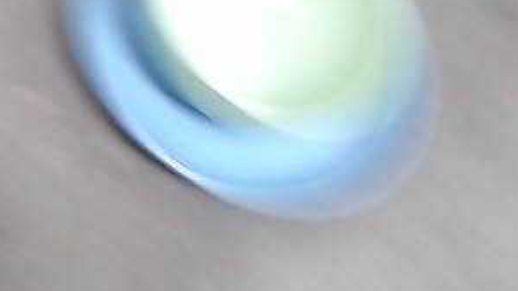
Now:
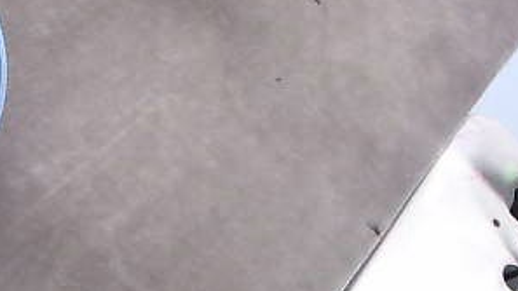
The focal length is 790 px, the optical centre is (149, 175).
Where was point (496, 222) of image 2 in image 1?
out of view
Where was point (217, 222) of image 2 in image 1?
out of view
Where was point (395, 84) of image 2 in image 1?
out of view
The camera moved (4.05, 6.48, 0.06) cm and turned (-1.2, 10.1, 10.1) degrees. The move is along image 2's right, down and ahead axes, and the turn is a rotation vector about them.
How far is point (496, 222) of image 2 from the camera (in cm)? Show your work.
Same point in image 1: out of view, so can't triangulate
Depth ≈ 51.4 cm
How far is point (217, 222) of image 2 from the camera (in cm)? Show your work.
Same point in image 1: out of view, so can't triangulate
Depth ≈ 41.9 cm
